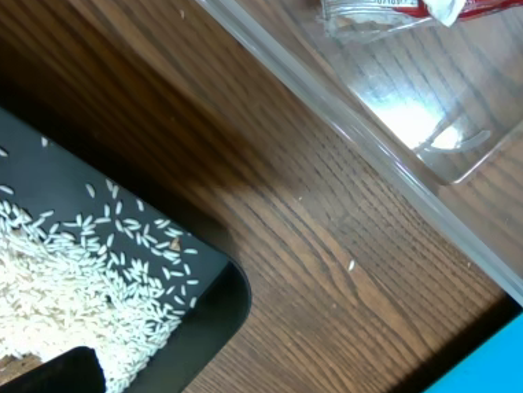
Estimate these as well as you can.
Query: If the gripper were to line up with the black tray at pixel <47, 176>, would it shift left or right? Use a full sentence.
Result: Relative to the end effector, the black tray at pixel <47, 176> falls on the left.
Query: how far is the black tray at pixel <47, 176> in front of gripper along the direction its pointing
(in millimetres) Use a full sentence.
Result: The axial distance from the jaws to the black tray at pixel <47, 176> is 106 mm.
